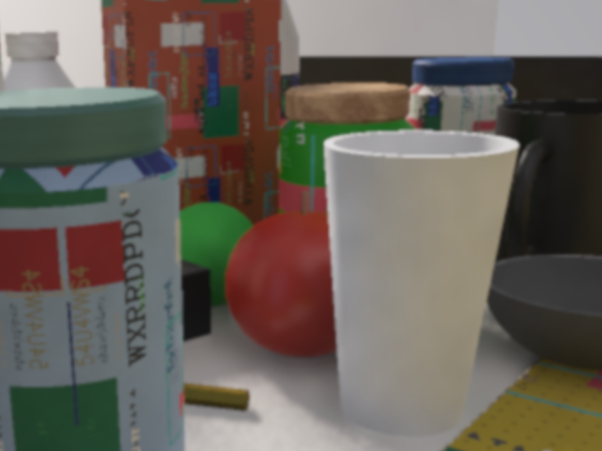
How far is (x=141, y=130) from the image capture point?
0.215m

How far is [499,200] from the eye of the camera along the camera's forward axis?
0.299 meters

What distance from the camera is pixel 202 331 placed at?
1.337 feet

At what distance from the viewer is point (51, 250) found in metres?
0.202

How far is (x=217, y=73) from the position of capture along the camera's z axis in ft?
1.580

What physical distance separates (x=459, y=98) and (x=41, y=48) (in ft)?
0.835

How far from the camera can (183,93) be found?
473 millimetres

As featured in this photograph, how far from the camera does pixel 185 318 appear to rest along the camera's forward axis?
15.69 inches

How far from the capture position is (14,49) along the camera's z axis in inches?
17.78

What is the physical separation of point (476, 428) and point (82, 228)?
0.189 m

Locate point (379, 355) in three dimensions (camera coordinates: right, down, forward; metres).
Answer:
(0.028, 0.047, 0.307)

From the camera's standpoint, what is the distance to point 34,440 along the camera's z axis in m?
0.213

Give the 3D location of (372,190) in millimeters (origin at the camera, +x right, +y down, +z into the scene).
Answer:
(23, -12, 290)

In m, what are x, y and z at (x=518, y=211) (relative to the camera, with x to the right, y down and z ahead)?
(0.107, -0.006, 0.443)
